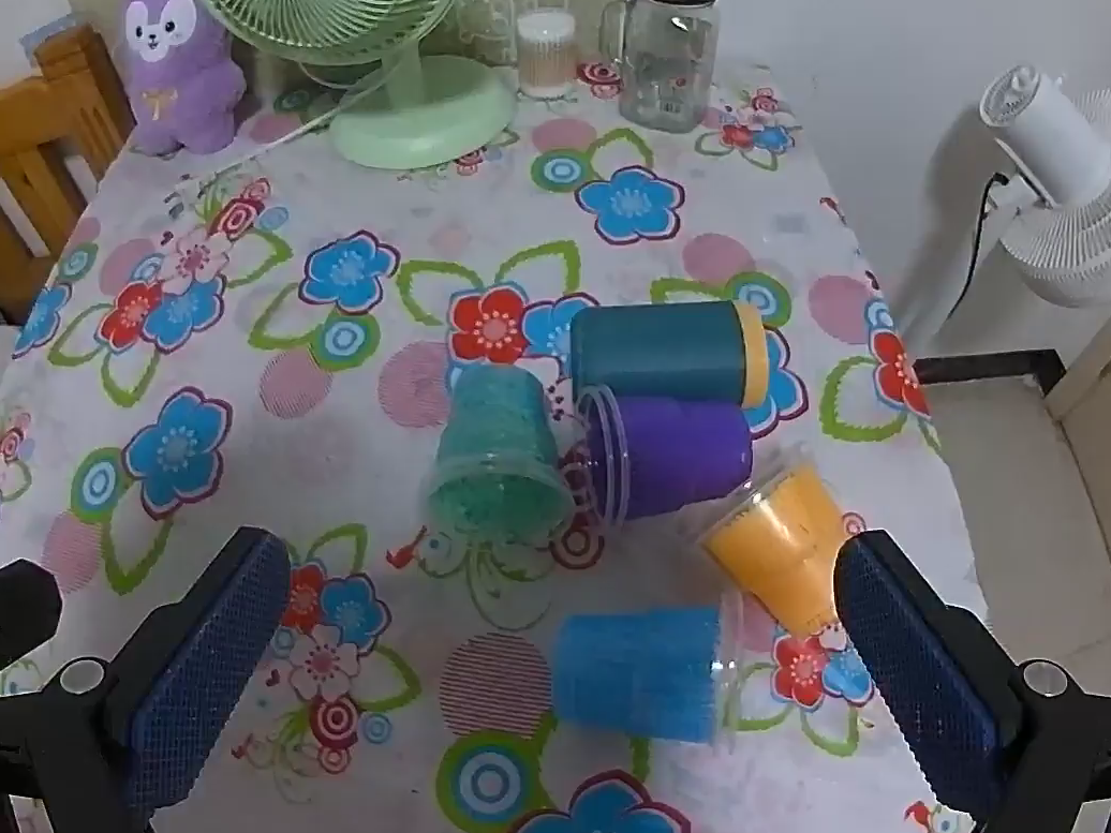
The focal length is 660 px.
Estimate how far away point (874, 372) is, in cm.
40.8
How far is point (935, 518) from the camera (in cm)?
34.3
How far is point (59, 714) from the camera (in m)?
0.054
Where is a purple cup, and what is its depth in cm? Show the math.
Location: (656, 454)
Edges: (660, 398), (678, 508)
Size in the image = √((678 - 660)² + (508 - 398)²) = 111 px
Actual size ≈ 5.5 cm
Depth = focal length × actual size / size in the image = 660 × 5.5 / 111 = 32.7 cm
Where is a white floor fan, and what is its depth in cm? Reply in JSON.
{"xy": [1097, 211], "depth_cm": 52.3}
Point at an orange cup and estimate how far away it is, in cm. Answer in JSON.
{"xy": [775, 540], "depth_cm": 28.6}
